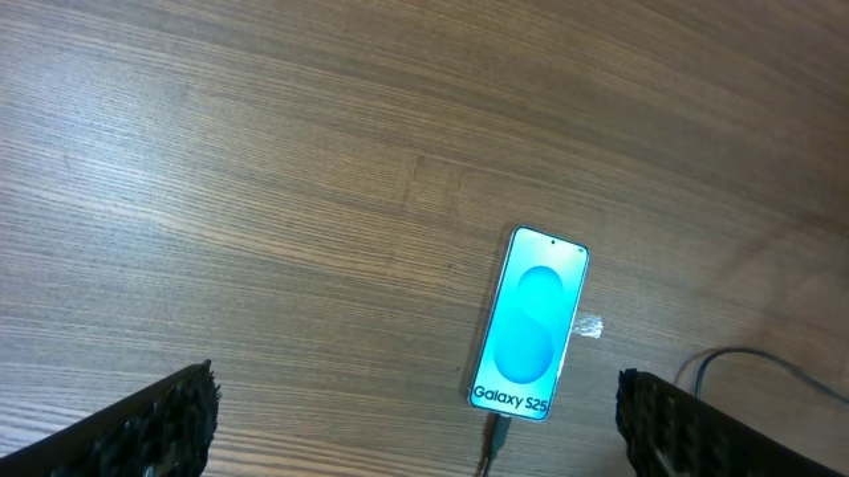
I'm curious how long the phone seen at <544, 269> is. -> 14.6 cm.
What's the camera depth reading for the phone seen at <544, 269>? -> 34.5 cm.
